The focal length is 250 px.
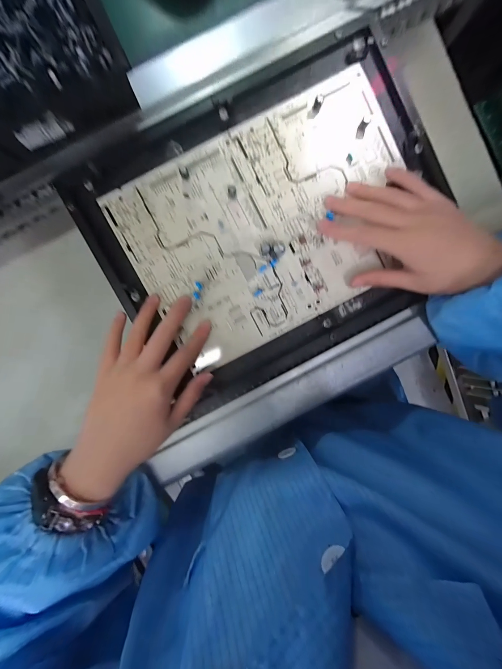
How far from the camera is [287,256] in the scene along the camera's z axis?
25.6 cm

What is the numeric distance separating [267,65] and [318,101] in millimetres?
62

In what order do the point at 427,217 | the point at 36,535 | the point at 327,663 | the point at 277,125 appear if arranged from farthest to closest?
the point at 277,125
the point at 427,217
the point at 36,535
the point at 327,663

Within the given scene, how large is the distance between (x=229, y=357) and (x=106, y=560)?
192 mm

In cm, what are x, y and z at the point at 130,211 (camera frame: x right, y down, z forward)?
(-11.8, -12.1, 24.8)

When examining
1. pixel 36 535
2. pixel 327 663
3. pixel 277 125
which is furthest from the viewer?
pixel 277 125

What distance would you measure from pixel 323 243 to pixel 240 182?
102 millimetres

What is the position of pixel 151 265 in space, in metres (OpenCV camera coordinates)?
(-0.099, -0.068, 0.252)

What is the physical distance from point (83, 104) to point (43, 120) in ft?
0.19

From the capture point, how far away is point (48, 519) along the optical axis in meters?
0.18

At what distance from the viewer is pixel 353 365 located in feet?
0.83

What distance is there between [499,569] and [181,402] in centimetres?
23.0

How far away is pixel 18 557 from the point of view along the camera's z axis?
178 millimetres

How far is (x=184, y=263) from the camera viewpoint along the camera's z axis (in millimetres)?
253

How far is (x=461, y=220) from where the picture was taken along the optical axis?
8.21 inches

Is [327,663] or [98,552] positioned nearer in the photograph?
[327,663]

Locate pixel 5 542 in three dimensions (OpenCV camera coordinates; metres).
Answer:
(-0.178, 0.151, 0.183)

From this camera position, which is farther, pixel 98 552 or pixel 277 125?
pixel 277 125

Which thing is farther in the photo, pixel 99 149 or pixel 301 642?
pixel 99 149

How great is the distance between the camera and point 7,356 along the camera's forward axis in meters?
0.44

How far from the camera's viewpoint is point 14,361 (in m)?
0.45

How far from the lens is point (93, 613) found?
0.21 m

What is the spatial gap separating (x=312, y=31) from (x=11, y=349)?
598 millimetres
